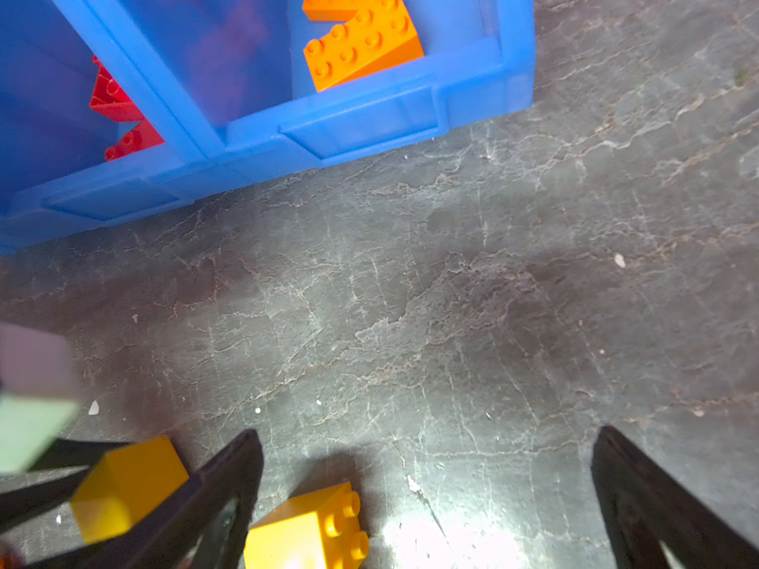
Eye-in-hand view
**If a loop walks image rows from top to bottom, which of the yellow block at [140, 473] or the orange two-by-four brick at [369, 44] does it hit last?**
the yellow block

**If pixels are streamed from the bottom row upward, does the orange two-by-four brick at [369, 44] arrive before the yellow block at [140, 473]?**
no

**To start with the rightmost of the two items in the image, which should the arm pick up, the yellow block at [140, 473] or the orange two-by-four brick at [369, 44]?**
the orange two-by-four brick

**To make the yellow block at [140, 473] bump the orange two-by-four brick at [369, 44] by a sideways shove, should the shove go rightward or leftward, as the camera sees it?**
rightward

